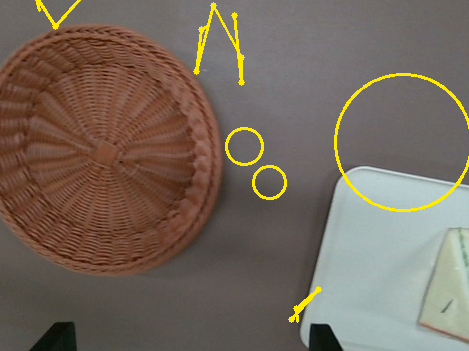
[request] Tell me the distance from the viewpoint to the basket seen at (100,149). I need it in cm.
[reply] Seen from the camera, the basket seen at (100,149) lies at a depth of 50.1 cm.
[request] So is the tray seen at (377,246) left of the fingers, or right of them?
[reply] With the gripper as reference, the tray seen at (377,246) sits to the right.
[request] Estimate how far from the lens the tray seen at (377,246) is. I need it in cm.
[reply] In this image, the depth of the tray seen at (377,246) is roughly 52.3 cm.
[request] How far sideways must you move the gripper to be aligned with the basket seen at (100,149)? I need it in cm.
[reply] With respect to the gripper tips, the lateral displacement of the basket seen at (100,149) is 14.4 cm to the left.
